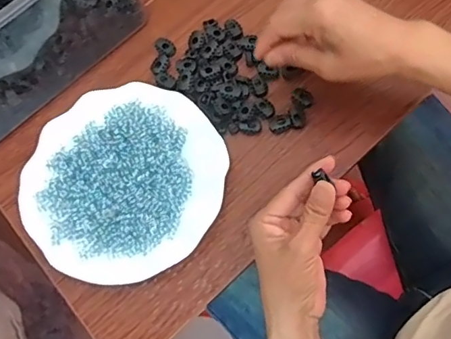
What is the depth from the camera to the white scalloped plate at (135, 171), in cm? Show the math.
Edge pixels: (18, 183), (225, 183)
Actual size across the line of sight ≈ 19.6 cm
Size in pixels = 225 − 18 = 207 px
Focal length ≈ 470 px
Distance = focal length × actual size ÷ size in pixels = 470 × 19.6 ÷ 207 = 44.5 cm
